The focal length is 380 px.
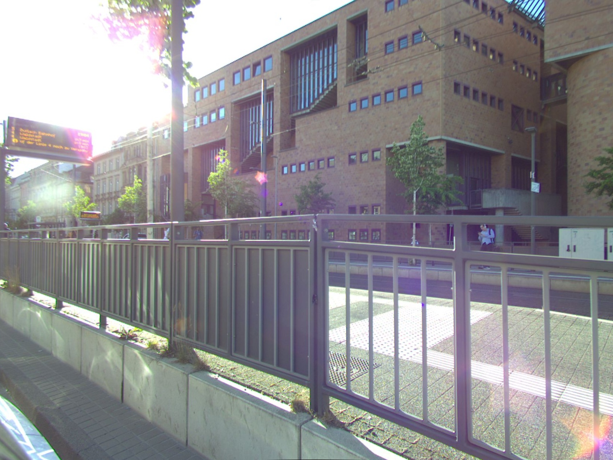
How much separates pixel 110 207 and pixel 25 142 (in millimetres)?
66350

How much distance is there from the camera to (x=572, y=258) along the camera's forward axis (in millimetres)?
11485

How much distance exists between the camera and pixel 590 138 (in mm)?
23966

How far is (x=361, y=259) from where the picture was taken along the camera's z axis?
17051 millimetres

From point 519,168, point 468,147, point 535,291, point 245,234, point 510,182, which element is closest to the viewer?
point 245,234

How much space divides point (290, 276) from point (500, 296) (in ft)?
23.0

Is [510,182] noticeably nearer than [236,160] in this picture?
Yes

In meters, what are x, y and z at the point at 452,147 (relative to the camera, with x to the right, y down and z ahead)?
(11.45, -6.32, 29.60)

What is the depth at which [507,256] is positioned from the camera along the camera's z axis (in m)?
13.0

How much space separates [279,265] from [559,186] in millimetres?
41143

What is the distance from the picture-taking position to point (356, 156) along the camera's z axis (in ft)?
106

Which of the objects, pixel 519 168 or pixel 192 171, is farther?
pixel 192 171

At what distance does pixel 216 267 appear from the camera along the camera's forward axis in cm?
1732

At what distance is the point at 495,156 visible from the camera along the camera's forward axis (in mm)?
32583

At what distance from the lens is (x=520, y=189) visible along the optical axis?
2972 cm

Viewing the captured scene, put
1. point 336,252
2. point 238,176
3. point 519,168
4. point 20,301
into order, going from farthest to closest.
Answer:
point 238,176
point 519,168
point 336,252
point 20,301

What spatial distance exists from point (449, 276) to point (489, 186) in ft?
81.0

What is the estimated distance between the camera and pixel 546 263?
484 inches

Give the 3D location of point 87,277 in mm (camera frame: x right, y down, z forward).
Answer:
(-2283, 481, 4073)

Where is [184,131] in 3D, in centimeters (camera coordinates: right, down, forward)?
(-103, -81, 328)

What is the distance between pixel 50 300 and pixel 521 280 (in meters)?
10.4

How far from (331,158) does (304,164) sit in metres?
3.31

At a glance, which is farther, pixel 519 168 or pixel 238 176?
pixel 238 176
